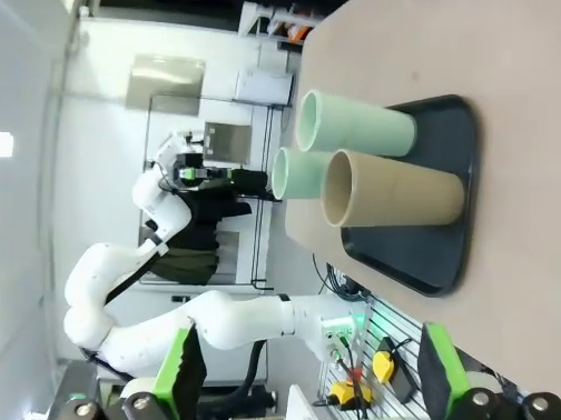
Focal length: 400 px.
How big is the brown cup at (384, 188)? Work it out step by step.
Actual size ≈ 16.9 cm
Opposite edges: (323, 188), (462, 188)
Size in pixels = 462 − 323 = 139 px
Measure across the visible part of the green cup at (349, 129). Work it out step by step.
Actual size ≈ 17.4 cm
Opposite edges: (298, 118), (413, 144)
Size in pixels = √((413 − 298)² + (144 − 118)²) = 118 px
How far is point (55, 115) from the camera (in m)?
3.565
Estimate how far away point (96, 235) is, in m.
3.961
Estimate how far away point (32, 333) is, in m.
3.350
